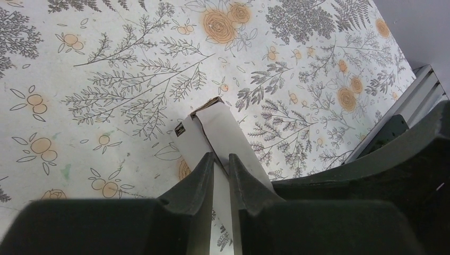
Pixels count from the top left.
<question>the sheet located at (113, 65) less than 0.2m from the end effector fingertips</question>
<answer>Yes.</answer>
